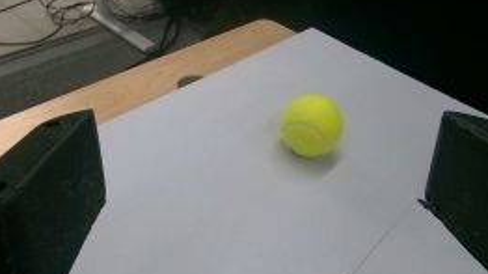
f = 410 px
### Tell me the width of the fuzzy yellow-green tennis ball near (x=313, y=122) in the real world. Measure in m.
0.063

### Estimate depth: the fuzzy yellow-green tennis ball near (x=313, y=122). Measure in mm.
406

